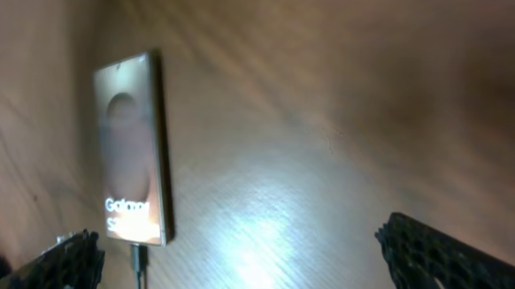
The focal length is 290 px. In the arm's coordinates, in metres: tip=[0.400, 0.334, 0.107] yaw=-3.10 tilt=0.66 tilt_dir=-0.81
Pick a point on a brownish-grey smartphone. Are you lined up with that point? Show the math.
Brownish-grey smartphone: at (126, 81)
Where the gripper would land if lowered straight down: (302, 203)
Gap right in the picture ~ -0.147 m
Gap up in the picture ~ 0.095 m
Picture right, in the arm's axes = (cos(yaw), sin(yaw)) = (cos(-3.10), sin(-3.10)) = (-0.999, -0.042)
Picture up, in the arm's axes = (-sin(yaw), cos(yaw)) = (0.042, -0.999)
Move = gap right * picture right + gap up * picture up = -0.147 * (-0.999, -0.042) + 0.095 * (0.042, -0.999) = (0.151, -0.089) m
Target = tip + move = (0.400, 0.334) + (0.151, -0.089) = (0.551, 0.245) m
Distance to move = sqrt(0.151**2 + (-0.089)**2) = 0.175 m
Lined up (within 0.02 m)? 0.175 >= 0.02, so no
